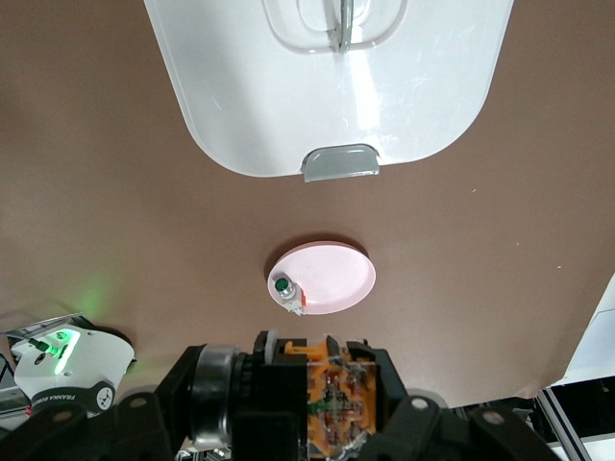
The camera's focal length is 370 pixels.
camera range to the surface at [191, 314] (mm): 691
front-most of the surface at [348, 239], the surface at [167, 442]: surface at [167, 442]
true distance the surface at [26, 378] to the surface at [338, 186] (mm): 647
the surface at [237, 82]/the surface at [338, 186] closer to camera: surface at [237, 82]
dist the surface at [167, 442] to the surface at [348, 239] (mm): 514
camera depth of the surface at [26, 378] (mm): 656
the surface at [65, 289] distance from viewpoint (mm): 618
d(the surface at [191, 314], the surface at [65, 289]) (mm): 210
